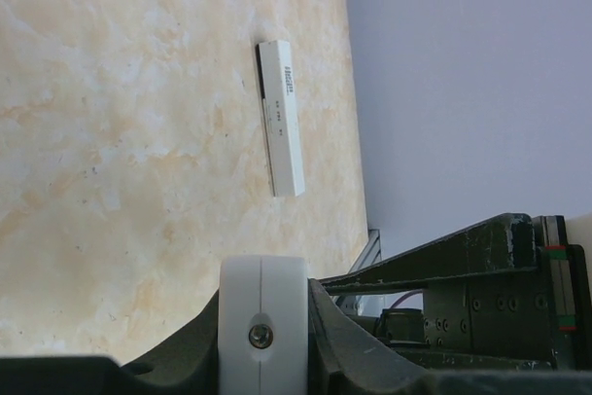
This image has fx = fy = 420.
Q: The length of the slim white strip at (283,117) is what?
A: Around 15.0 centimeters.
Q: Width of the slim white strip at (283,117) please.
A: Around 3.5 centimeters.
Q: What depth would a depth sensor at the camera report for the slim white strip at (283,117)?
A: Around 41.4 centimeters.
